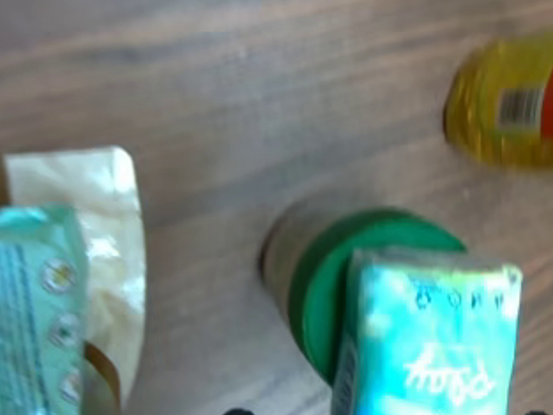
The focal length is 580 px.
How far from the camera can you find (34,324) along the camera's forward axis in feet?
0.700

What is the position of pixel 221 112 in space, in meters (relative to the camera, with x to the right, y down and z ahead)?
(-0.022, -0.040, 0.253)

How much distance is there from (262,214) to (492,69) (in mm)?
118

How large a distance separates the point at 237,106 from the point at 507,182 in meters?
0.138

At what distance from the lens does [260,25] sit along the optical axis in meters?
0.251

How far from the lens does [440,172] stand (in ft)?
0.892

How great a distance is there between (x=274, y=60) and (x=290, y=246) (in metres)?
0.082

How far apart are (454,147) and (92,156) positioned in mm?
160

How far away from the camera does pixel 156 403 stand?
0.264 m

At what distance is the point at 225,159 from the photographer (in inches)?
10.06

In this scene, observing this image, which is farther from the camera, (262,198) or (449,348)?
(262,198)

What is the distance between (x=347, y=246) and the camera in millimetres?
176

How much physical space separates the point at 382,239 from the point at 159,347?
0.129m

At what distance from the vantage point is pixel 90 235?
24.4cm

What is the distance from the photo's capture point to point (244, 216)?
0.853ft

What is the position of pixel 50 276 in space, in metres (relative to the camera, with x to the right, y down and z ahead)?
(-0.078, 0.025, 0.217)

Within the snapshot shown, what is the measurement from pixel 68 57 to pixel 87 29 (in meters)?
0.013

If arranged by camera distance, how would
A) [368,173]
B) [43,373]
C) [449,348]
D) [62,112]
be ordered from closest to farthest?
[449,348]
[43,373]
[62,112]
[368,173]

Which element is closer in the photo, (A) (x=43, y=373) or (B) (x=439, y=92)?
(A) (x=43, y=373)

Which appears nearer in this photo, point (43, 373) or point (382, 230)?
point (382, 230)

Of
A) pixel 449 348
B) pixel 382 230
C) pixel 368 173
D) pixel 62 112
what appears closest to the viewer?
pixel 449 348

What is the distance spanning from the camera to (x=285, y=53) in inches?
10.00

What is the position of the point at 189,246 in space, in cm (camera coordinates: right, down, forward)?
(-3.6, 1.7, 25.8)
